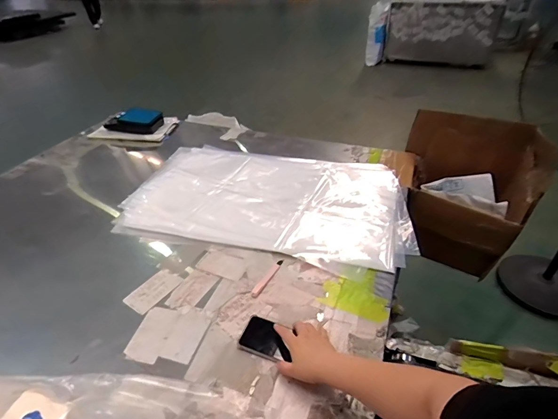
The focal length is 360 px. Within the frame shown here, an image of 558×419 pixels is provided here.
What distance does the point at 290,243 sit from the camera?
3.170ft

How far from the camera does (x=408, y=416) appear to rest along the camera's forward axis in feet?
1.547

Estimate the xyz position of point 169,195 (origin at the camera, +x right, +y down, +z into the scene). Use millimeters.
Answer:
(-341, -43, 1113)

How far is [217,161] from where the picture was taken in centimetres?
128.8

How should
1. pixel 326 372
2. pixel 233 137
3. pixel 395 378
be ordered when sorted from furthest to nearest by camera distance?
1. pixel 233 137
2. pixel 326 372
3. pixel 395 378

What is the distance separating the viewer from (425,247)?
126.9 cm

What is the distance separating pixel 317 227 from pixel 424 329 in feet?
3.309

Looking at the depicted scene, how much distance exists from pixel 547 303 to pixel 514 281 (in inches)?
6.49

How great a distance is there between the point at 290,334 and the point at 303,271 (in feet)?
0.756

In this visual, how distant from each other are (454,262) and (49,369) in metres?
1.218

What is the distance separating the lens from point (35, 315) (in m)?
0.840

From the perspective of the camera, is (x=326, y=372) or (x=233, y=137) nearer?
(x=326, y=372)

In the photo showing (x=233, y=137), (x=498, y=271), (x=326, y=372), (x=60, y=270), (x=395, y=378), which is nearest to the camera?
(x=395, y=378)

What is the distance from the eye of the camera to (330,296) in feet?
2.703

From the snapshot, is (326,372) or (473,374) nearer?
(326,372)

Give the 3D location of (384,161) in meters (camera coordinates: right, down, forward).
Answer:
(0.389, -0.178, 1.315)

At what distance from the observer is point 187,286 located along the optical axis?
849 millimetres

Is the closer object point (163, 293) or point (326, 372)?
point (326, 372)

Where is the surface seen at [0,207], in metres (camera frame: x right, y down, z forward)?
(-0.854, -0.006, 1.093)

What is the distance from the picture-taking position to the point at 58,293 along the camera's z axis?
859 millimetres

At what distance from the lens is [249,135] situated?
1478mm

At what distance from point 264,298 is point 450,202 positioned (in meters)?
0.758

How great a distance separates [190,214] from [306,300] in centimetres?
44.8
